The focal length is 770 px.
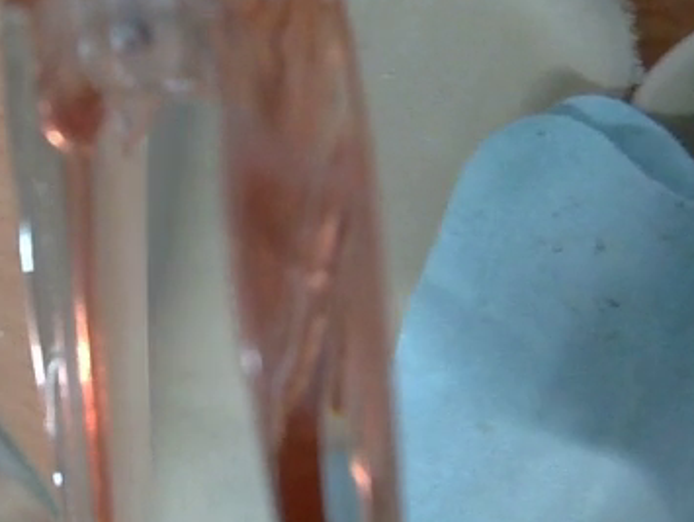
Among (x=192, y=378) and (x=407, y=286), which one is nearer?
(x=407, y=286)

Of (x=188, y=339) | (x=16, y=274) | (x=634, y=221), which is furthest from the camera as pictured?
(x=16, y=274)

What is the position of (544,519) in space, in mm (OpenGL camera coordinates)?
(29, -38, -110)

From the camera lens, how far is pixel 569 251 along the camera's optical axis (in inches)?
3.85

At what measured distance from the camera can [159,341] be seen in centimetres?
16.6

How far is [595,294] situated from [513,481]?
33 millimetres

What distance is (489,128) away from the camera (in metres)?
0.117

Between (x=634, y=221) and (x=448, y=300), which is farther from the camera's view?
(x=448, y=300)

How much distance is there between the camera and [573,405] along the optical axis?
4.02 inches

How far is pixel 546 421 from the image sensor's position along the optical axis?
0.347 feet

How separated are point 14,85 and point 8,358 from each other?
0.317 feet

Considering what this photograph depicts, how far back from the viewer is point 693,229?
8.6 cm

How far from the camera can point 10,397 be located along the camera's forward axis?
0.254 meters

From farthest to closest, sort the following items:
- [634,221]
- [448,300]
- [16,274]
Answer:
[16,274]
[448,300]
[634,221]

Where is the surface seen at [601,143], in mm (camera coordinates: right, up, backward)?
(30, 14, -93)

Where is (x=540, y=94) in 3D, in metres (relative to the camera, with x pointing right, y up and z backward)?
(0.027, 0.023, -0.110)

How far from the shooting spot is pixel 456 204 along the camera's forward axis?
0.108 metres

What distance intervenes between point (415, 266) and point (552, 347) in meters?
0.033

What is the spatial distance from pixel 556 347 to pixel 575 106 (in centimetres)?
3.1

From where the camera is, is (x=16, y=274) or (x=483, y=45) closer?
(x=483, y=45)

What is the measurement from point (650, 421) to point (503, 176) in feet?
0.118

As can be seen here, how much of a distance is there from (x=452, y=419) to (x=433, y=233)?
0.030 m

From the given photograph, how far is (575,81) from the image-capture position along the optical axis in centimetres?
10.7
